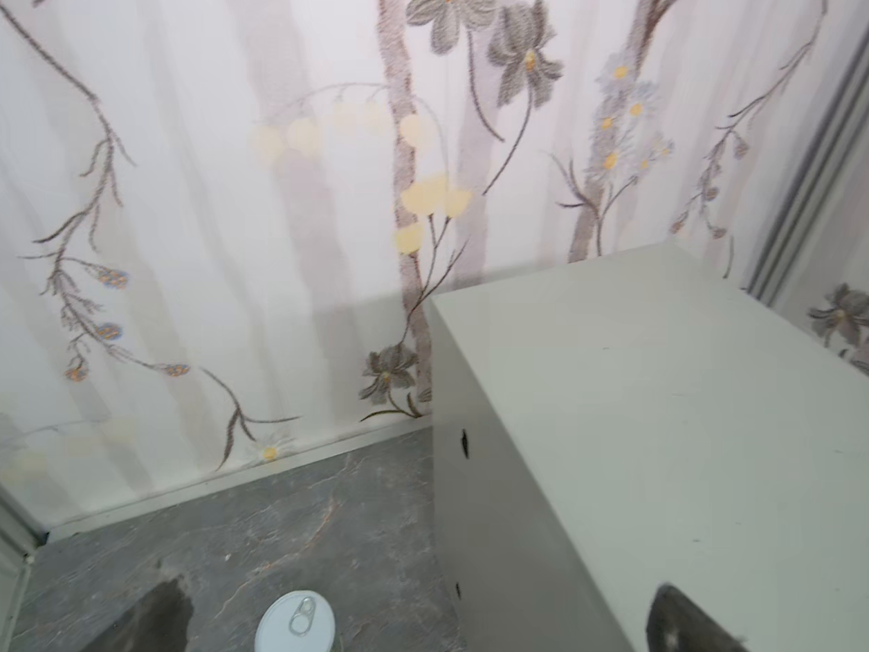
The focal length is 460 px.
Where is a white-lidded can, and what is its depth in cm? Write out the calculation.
Location: (297, 643)
Edge pixels: (255, 636), (339, 638)
Apparent size = sqrt((339 - 255)^2 + (638 - 636)^2) = 84 px
Physical size: about 8.0 cm
Distance = focal length * physical size / apparent size = 460 * 8.0 / 84 = 43.8 cm
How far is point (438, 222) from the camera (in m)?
0.576
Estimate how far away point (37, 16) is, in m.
0.354
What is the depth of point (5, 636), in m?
0.524
